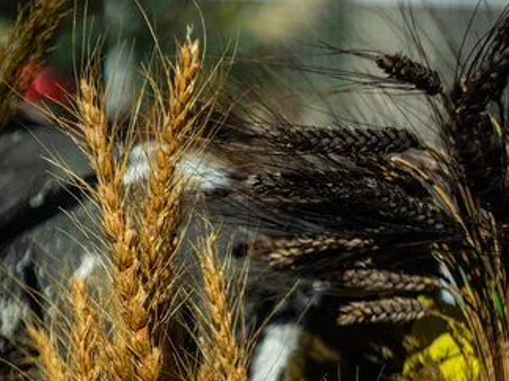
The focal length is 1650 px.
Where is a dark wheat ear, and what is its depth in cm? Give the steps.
Pixel: (340, 140)
Opposite edges: (258, 137), (418, 143)
Size in the image = √((418 − 258)² + (143 − 137)²) = 160 px
Physical size ≈ 7.6 cm
Distance = focal length × physical size / size in the image = 1650 × 7.6 / 160 = 78.4 cm
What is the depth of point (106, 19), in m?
1.21
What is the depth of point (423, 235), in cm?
82.3
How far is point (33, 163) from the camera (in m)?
1.08
